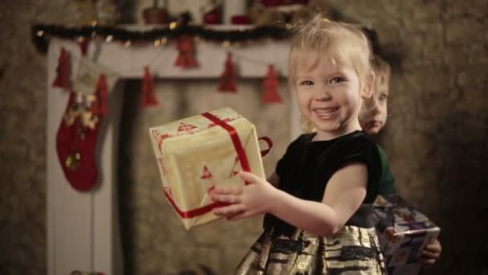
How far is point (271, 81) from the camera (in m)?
2.479
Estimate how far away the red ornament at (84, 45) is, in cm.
261.3
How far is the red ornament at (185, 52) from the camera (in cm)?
253.3
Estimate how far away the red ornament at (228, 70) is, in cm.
250.8
